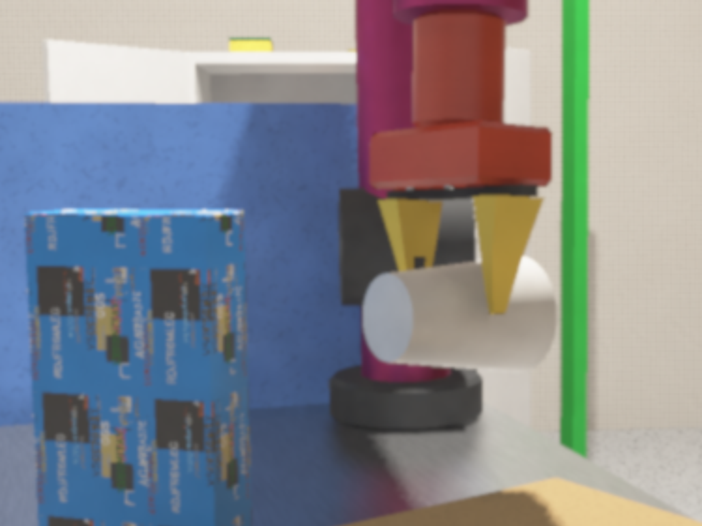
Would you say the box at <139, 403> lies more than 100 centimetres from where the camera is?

no

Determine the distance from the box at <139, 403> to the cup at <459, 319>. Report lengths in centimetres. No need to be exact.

17 centimetres

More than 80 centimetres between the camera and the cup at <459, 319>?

no

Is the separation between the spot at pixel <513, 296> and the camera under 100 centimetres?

yes

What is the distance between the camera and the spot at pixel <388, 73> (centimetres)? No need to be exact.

93 centimetres

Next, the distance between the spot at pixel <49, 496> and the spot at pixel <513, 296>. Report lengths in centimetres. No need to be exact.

25 centimetres

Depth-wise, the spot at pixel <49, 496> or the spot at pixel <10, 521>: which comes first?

the spot at pixel <49, 496>

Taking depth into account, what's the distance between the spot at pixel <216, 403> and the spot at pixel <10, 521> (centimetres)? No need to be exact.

23 centimetres

